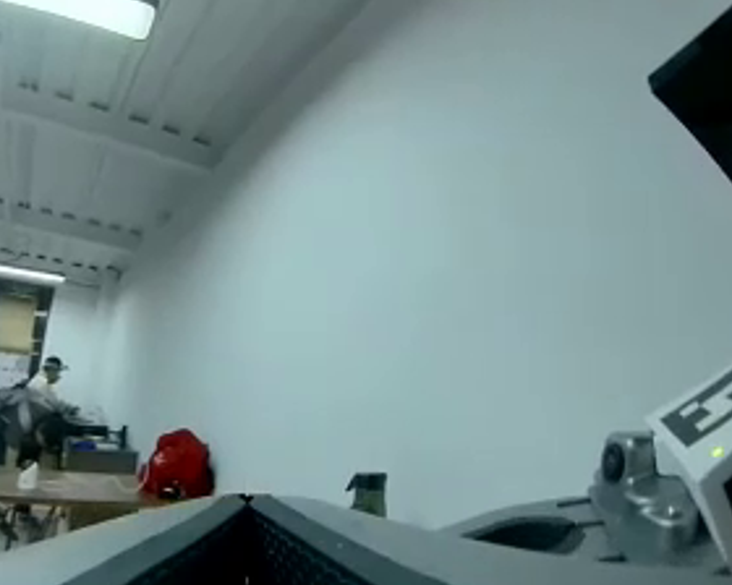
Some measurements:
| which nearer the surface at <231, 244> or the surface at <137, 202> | surface at <231, 244> |
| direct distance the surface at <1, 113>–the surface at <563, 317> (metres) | 2.87 |
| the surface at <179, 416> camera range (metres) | 2.09 |
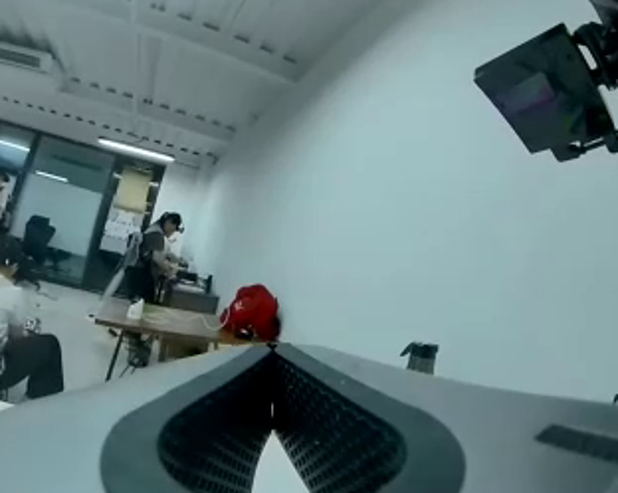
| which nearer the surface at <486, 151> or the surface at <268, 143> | surface at <486, 151> |
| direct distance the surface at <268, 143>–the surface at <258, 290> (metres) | 1.55 |
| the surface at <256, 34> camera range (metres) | 2.07 |
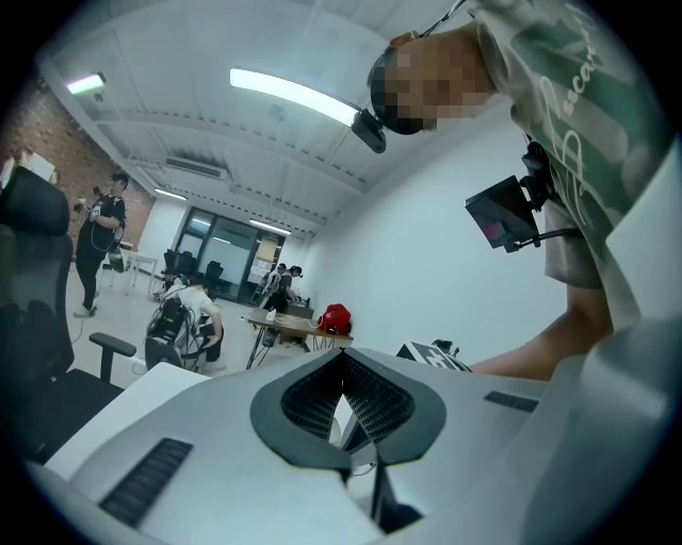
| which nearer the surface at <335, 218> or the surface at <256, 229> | surface at <335, 218> |
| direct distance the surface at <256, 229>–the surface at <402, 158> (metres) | 4.18 |
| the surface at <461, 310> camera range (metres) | 0.77 |
